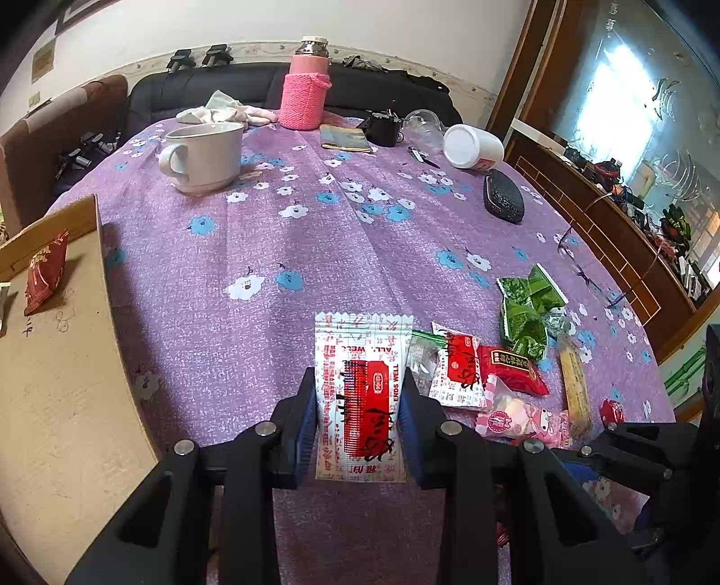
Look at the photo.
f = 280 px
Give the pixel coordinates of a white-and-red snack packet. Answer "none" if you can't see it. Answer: (360, 351)
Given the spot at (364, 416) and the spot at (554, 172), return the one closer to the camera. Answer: the spot at (364, 416)
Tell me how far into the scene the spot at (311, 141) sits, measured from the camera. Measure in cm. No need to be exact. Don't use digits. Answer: thirty-eight centimetres
